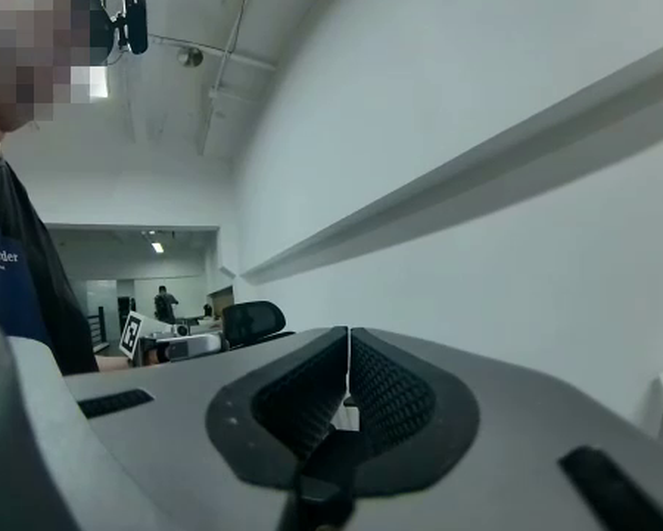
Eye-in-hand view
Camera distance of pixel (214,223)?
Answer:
~256.8 centimetres
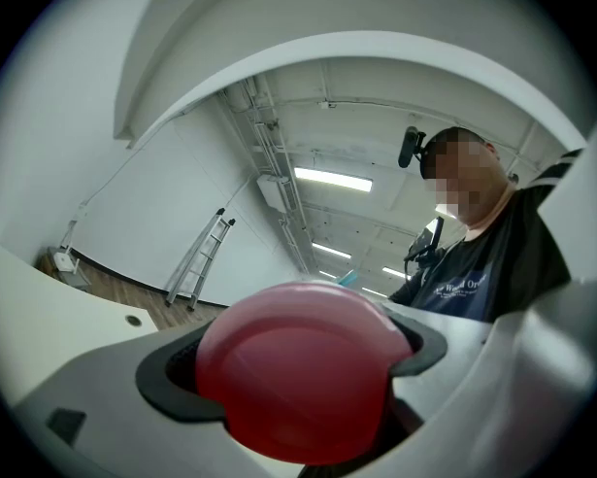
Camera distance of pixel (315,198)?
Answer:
~351.0 centimetres
